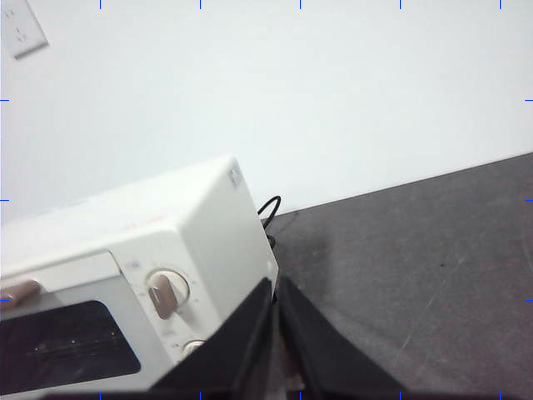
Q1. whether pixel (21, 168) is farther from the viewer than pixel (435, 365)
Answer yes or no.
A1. Yes.

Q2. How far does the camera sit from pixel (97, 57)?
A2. Pixel (97, 57) lies at roughly 0.704 m from the camera.

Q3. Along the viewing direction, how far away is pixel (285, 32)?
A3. Pixel (285, 32) is at a depth of 0.640 m.

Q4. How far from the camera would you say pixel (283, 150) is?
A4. In camera coordinates, pixel (283, 150) has a depth of 0.728 m.

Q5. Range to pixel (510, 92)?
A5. The camera is separated from pixel (510, 92) by 0.628 m.

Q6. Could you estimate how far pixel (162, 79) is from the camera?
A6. The photo places pixel (162, 79) at a depth of 0.705 m.

